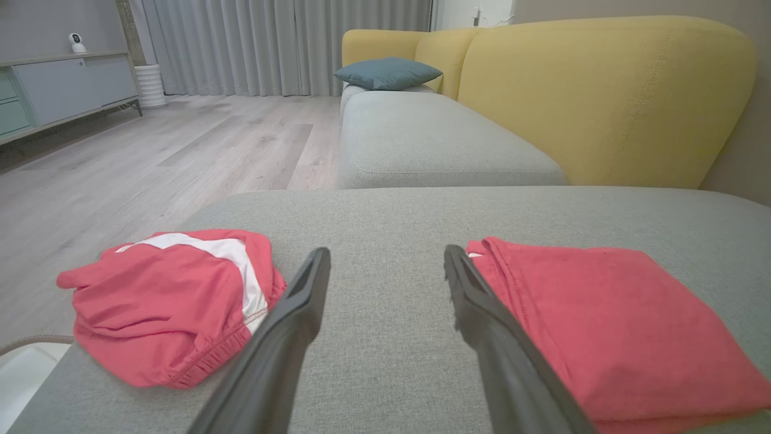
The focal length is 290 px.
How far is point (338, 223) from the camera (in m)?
0.386
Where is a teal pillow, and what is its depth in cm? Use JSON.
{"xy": [392, 73], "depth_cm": 161.9}
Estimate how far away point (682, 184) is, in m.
0.681
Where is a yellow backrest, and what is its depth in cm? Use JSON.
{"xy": [619, 91], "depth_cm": 62.2}
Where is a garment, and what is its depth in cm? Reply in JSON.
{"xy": [175, 296], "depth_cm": 25.9}
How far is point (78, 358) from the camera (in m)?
0.237
